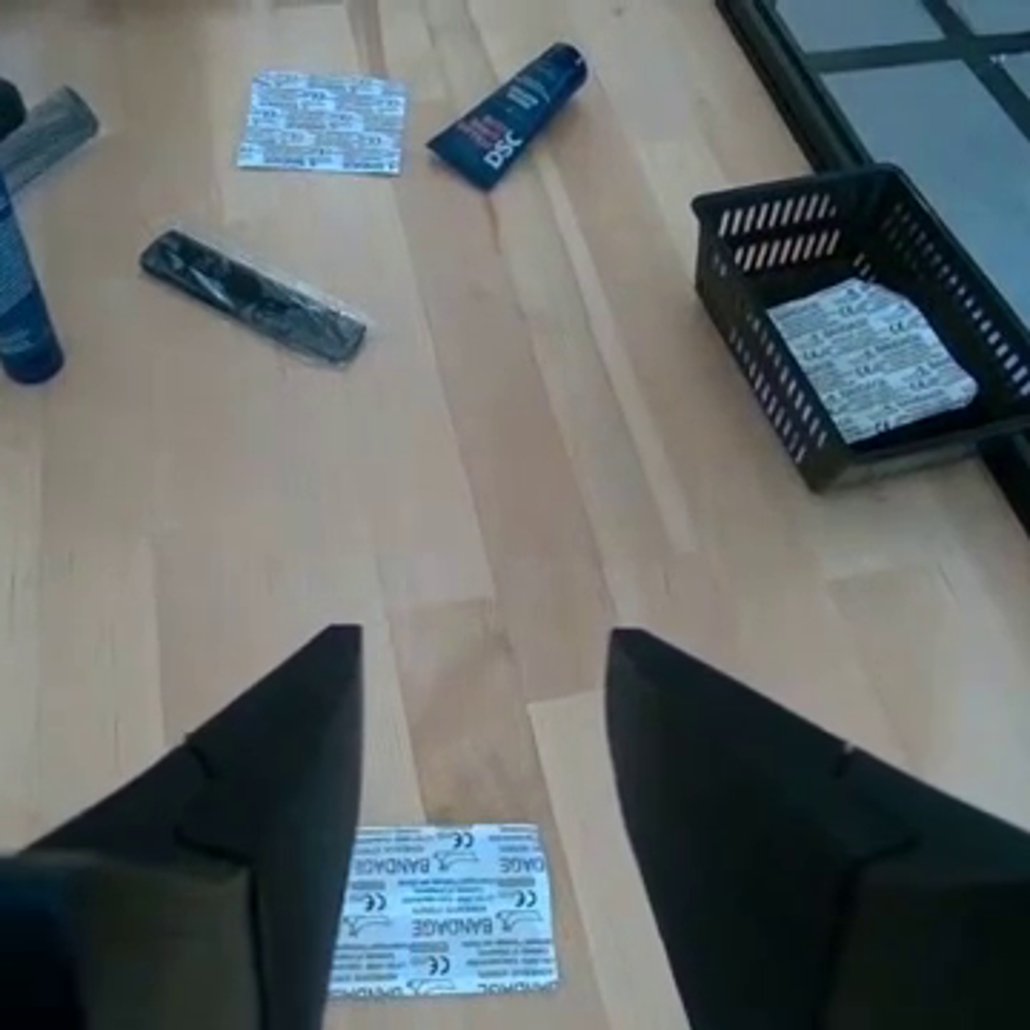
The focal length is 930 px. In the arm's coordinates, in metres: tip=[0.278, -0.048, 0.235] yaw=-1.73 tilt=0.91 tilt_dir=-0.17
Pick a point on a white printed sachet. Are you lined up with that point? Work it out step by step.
White printed sachet: at (442, 914)
Where the gripper would land if lowered straight down: (428, 938)
Error right in the picture ≈ 0.005 m
Error up in the picture ≈ 0.008 m
Picture right, in the arm's axes = (cos(yaw), sin(yaw)) = (cos(-1.73), sin(-1.73)) = (-0.159, -0.987)
Picture up, in the arm's axes = (-sin(yaw), cos(yaw)) = (0.987, -0.159)
Move = error right × picture right + error up × picture up = 0.005 × (-0.159, -0.987) + 0.008 × (0.987, -0.159) = (0.007, -0.006) m
New position = tip + move = (0.278, -0.048) + (0.007, -0.006) = (0.285, -0.054) m
Length of the move = √(0.007² + (-0.006)²) = 0.009 m
Lined up (within 0.02 m)? 0.009 < 0.02, so yes
